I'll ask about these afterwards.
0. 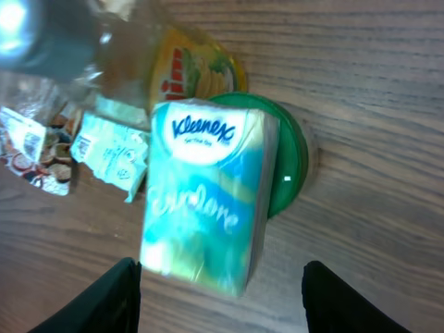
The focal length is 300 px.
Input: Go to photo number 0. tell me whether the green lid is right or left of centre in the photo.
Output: right
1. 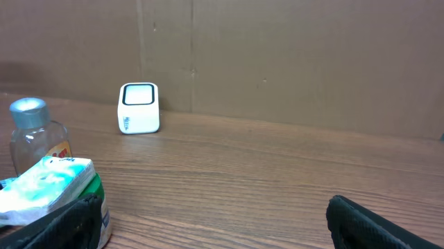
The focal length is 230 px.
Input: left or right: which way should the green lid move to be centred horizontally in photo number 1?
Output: right
